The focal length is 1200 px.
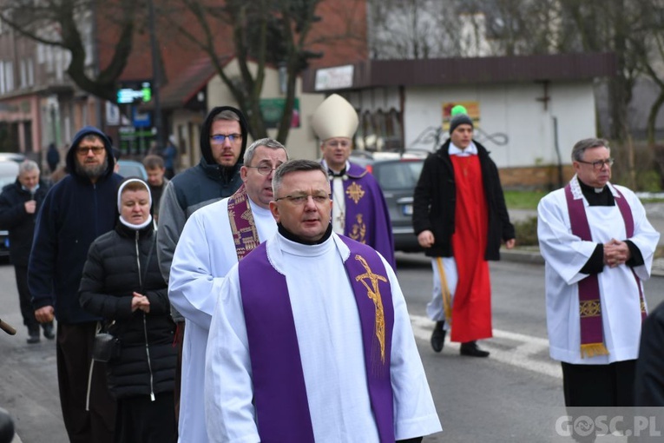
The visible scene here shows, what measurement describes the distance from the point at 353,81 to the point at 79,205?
26.6 m

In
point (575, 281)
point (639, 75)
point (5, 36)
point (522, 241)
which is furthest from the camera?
point (5, 36)

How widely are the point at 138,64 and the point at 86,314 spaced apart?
53492 mm

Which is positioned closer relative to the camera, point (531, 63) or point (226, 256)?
point (226, 256)

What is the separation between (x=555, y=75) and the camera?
31922mm

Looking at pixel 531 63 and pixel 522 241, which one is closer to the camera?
pixel 522 241

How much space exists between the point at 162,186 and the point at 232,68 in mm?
39322

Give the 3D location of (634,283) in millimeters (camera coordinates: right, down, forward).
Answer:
(1733, 356, 6891)

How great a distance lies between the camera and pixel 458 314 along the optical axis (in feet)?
33.8

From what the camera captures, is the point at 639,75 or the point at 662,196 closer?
the point at 662,196

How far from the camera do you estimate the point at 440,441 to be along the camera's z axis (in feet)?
24.2

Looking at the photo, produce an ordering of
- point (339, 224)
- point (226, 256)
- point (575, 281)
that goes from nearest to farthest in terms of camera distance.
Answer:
point (226, 256) < point (575, 281) < point (339, 224)

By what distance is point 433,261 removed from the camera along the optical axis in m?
10.6

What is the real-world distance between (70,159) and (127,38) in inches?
1435

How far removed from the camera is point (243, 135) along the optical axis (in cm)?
601

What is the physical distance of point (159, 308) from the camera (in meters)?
6.32

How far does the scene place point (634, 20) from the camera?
36.4m

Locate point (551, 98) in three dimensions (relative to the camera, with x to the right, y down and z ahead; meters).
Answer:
(5.98, -3.34, 32.69)

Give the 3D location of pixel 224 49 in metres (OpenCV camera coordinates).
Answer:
(-5.21, -8.34, 58.12)

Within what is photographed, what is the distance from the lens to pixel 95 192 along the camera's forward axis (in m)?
7.36

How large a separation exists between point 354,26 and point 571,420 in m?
41.7

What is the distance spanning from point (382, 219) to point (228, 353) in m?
4.34

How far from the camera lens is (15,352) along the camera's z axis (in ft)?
38.0
